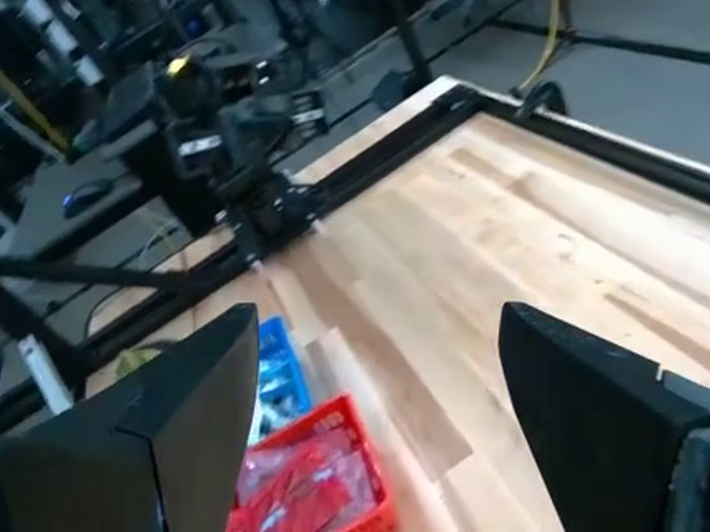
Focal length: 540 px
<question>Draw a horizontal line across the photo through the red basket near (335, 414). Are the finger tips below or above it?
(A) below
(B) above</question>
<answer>(B) above</answer>
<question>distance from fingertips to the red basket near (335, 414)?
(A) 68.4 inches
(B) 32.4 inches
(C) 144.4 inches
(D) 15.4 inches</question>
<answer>(D) 15.4 inches</answer>
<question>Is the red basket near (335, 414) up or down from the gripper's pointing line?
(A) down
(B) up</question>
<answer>(A) down</answer>
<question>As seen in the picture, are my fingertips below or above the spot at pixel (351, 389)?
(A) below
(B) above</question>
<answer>(B) above</answer>
